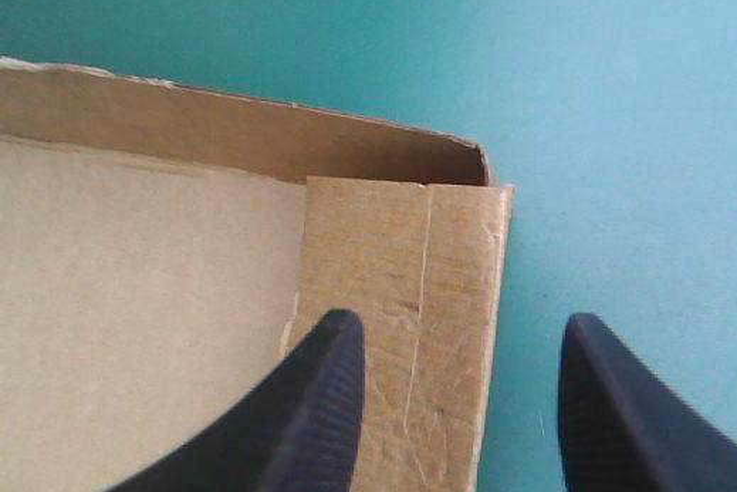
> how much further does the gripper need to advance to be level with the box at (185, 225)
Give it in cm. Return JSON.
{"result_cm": 21.1}
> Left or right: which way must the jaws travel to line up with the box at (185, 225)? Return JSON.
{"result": "left"}
